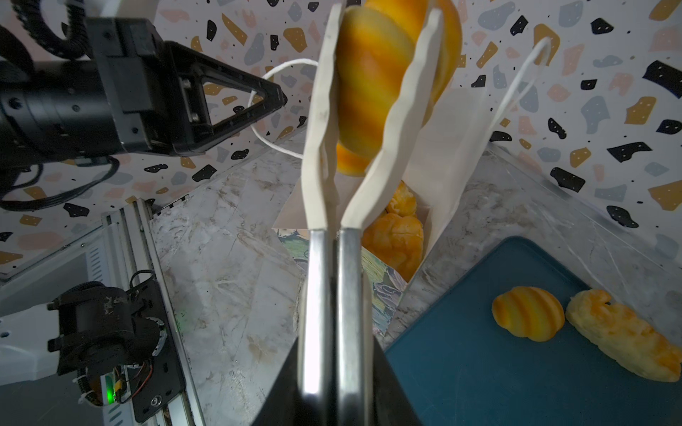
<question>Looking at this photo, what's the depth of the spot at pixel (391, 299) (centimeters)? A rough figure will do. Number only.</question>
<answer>20</answer>
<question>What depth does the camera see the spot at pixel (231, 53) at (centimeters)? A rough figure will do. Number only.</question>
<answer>49</answer>
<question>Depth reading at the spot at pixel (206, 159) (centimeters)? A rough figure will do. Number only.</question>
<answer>60</answer>
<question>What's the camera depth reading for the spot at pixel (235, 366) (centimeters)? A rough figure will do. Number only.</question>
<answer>38</answer>
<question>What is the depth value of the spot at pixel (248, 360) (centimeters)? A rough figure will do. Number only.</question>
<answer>38</answer>
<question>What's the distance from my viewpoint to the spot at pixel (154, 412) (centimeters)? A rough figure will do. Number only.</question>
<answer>35</answer>
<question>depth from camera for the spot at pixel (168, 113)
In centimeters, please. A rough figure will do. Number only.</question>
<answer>15</answer>
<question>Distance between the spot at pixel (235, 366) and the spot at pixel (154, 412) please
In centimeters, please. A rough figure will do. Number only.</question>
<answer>12</answer>
